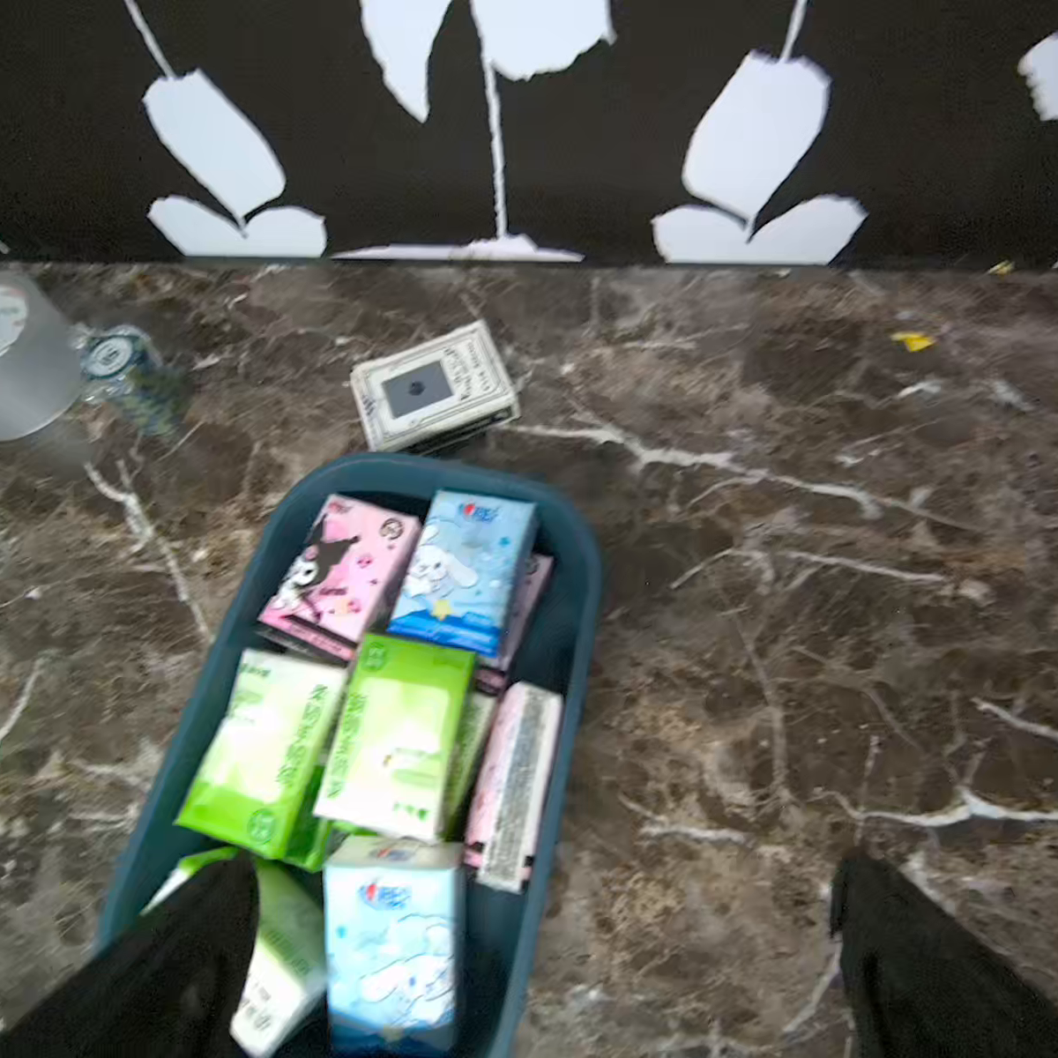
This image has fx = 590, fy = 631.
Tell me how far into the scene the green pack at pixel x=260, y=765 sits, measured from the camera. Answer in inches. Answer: 9.8 inches
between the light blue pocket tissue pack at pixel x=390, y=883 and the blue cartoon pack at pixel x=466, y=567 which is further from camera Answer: The blue cartoon pack
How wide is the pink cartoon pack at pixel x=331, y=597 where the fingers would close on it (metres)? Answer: 0.053 metres
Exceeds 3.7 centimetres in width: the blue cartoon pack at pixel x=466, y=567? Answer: Yes
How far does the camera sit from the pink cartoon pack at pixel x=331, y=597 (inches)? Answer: 10.9 inches
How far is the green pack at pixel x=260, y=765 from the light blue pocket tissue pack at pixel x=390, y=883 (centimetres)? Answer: 7.1 centimetres
